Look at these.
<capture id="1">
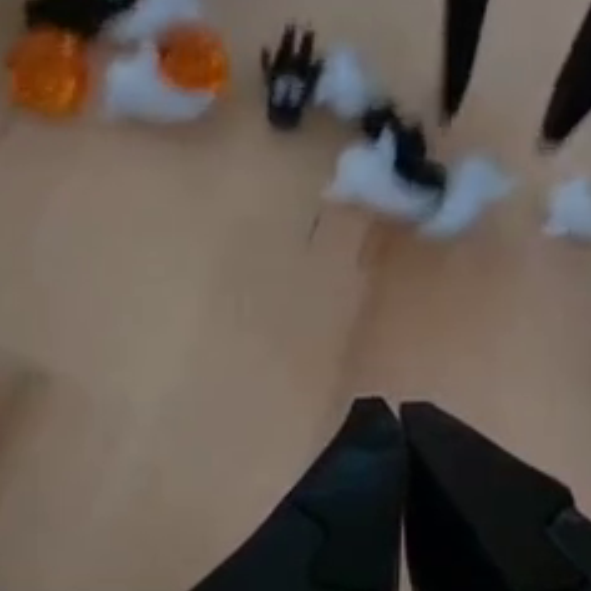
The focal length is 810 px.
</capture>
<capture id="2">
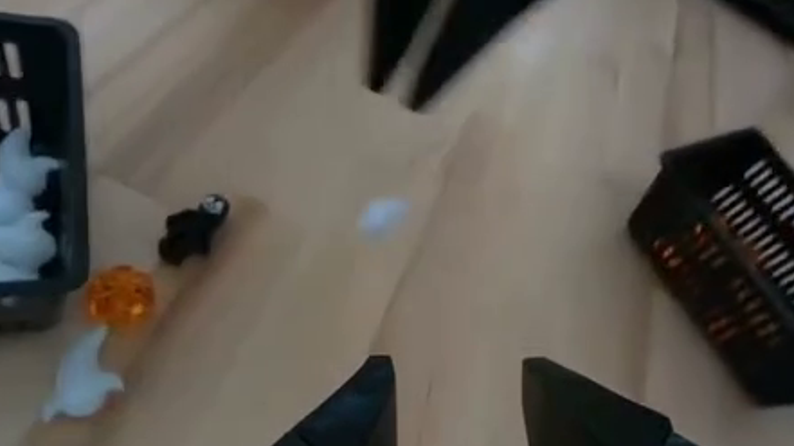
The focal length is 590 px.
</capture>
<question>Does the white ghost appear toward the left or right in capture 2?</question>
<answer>Left.</answer>
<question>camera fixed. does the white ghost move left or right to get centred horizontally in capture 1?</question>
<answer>Left.</answer>
